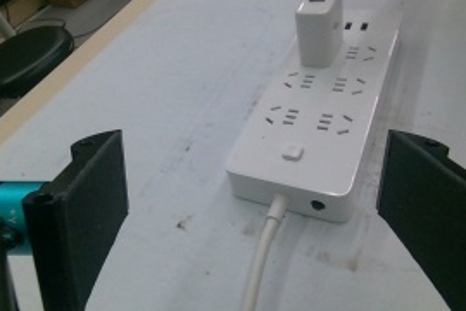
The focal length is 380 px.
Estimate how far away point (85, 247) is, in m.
0.080
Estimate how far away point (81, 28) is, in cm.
229.3
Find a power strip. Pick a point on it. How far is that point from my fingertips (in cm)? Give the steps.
Where the fingertips would meet: at (251, 175), depth ≈ 11.4 cm
Power strip: at (295, 158), depth ≈ 24.9 cm
Ahead = object depth − fingertip depth = 24.9 − 11.4 = 13.5 cm
Right of the fingertips ≈ 4.1 cm
Down from the fingertips ≈ -0.2 cm
Distance = √(ahead² + right² + down²) = √(13.5² + 4.1² + (-0.2)²) = 14.1 cm
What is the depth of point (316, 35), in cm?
28.9
